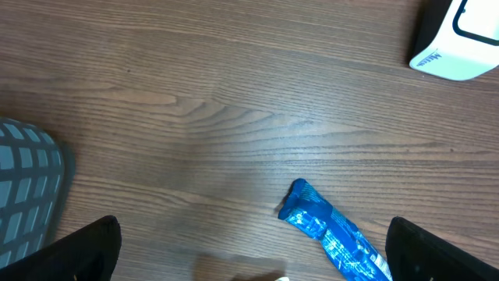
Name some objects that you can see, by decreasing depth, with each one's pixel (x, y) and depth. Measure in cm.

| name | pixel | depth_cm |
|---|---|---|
| blue plastic wrapper | [344, 244] | 30.9 |
| small white object | [458, 40] | 29.5 |
| gray plastic basket | [37, 173] | 24.5 |

